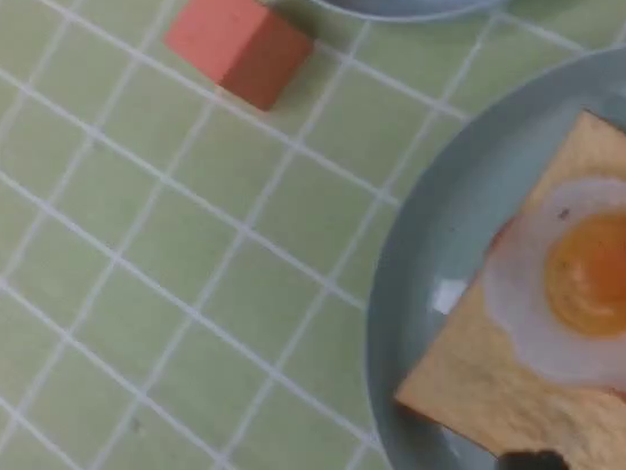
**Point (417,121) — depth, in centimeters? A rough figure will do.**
39

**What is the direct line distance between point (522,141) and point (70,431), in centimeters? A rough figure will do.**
22

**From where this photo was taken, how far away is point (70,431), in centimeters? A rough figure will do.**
43

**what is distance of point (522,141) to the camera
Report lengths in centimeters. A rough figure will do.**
36

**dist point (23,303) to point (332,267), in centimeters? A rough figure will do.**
15

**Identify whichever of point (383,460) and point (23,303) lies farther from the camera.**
point (23,303)

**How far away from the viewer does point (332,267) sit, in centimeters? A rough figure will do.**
39

